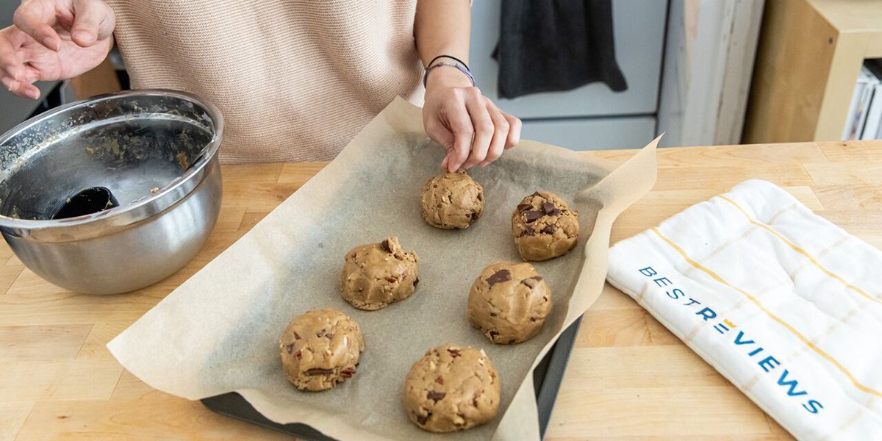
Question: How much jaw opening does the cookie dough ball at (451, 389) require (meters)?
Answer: 0.071 m, roughly.

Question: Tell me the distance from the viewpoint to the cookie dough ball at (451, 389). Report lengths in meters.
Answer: That's 0.710 m.

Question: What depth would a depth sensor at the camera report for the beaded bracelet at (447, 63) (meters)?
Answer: Depth: 0.988 m.

